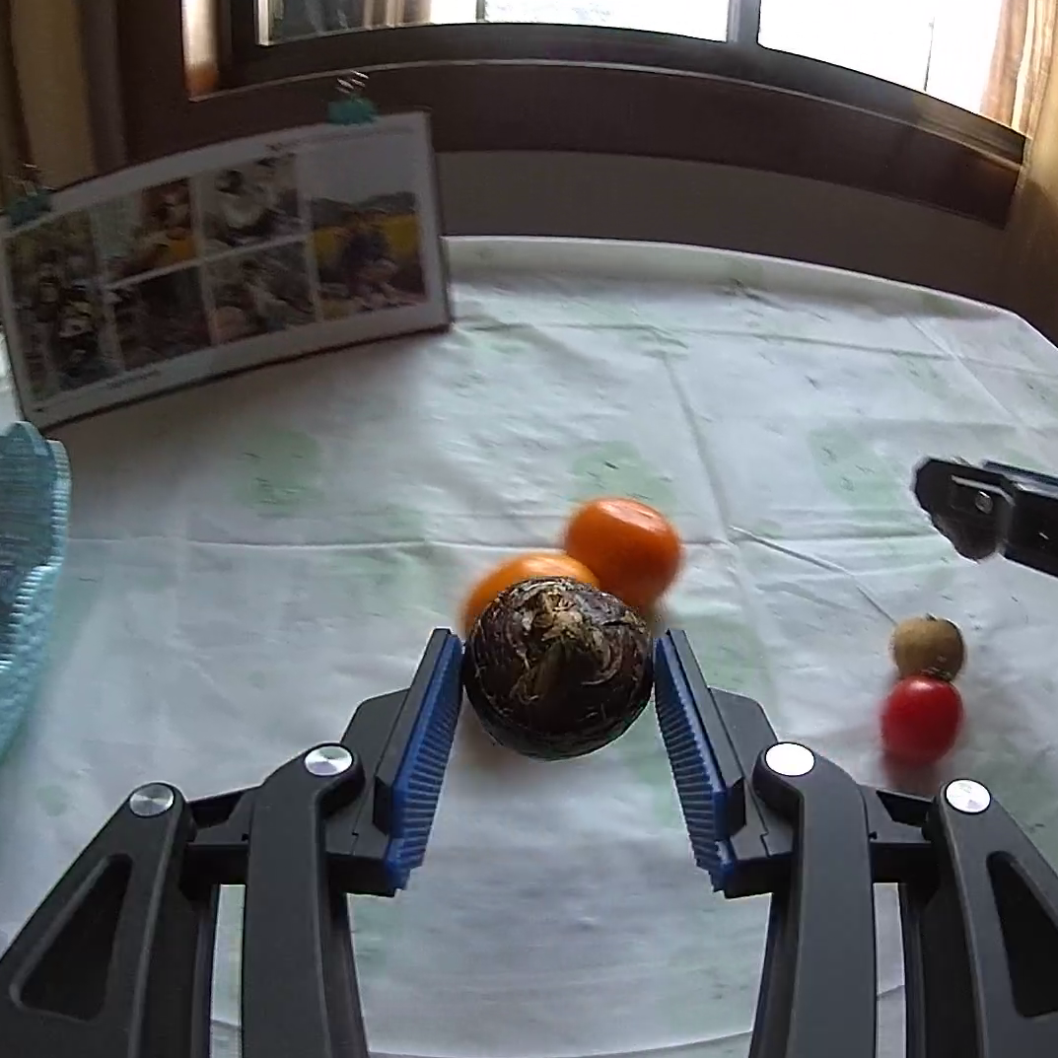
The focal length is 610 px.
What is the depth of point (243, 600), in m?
0.20
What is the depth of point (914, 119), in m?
0.67
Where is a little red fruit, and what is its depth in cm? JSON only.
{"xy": [924, 710], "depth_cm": 15.0}
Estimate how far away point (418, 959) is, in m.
0.12
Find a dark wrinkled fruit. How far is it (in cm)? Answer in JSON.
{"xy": [557, 670], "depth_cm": 11.1}
